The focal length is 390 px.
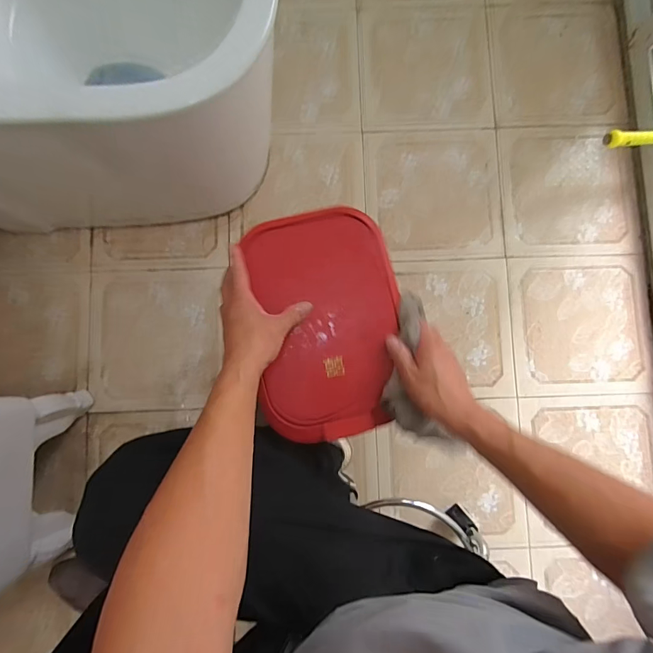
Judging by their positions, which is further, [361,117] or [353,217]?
[361,117]

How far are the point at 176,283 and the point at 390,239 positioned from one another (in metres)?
0.475

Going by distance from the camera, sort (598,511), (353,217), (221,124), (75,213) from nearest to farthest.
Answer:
(598,511)
(353,217)
(221,124)
(75,213)

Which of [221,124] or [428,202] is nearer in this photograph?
[221,124]

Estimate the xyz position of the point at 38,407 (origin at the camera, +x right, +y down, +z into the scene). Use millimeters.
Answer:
(-503, 141, 681)

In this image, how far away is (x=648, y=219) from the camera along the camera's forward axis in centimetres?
82.3

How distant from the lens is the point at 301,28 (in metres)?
0.875

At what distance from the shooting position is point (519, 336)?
84.2 cm

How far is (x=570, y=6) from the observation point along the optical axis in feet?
2.931

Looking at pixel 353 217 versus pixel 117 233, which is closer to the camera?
pixel 353 217

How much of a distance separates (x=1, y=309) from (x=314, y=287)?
2.484 ft

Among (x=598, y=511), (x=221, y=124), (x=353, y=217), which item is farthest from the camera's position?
(x=221, y=124)

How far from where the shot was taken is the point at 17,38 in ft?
1.827

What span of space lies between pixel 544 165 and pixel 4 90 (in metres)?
0.992

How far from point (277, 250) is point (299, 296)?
6.7cm

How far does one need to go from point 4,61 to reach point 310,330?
1.863 feet

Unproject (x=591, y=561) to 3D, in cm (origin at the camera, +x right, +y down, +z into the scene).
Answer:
(24.9, 22.1, 36.8)

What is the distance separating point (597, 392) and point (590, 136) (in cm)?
56.7

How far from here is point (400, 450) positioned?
813 millimetres

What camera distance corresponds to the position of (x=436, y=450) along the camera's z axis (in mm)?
814

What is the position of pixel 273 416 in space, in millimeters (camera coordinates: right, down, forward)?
(-67, 114, 495)

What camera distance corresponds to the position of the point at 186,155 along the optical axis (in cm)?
72.4

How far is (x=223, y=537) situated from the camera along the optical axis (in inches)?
11.59
